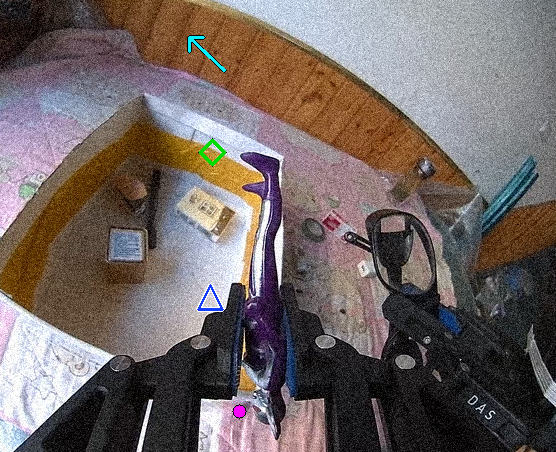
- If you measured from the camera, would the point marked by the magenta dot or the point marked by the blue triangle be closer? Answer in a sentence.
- The point marked by the magenta dot is the nearer one.
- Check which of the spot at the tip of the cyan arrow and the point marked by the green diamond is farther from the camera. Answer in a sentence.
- The spot at the tip of the cyan arrow sits farther back.
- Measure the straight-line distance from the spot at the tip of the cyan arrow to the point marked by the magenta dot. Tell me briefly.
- About 78.6 centimetres.
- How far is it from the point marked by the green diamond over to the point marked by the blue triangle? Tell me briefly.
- Roughly 20.0 centimetres in a straight line.
